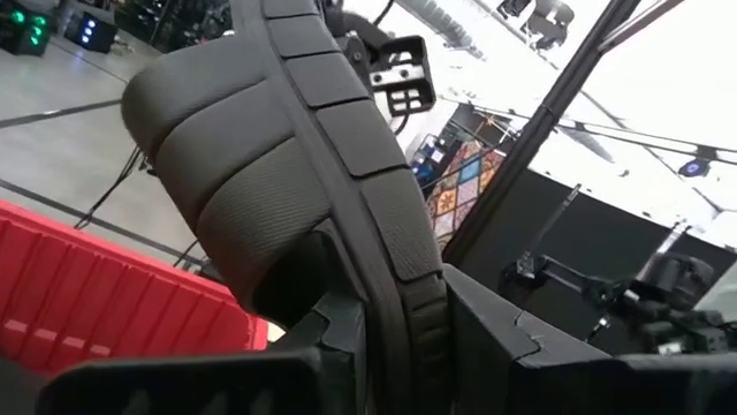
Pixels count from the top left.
left or right from the gripper to the black slide at (261, 134)	left
vertical fingertip jog to the black slide at (261, 134) in wrist frame (mm)	up 41
